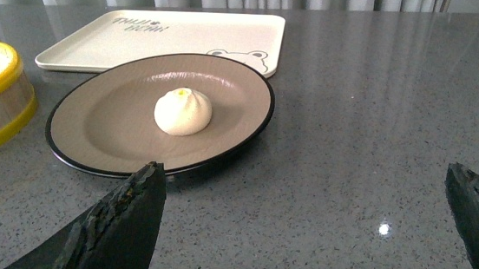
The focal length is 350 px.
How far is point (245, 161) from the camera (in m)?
0.345
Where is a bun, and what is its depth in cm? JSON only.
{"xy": [184, 110], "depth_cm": 33.4}
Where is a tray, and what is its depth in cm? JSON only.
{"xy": [166, 39], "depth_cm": 62.4}
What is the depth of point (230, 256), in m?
0.255
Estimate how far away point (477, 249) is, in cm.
8.6
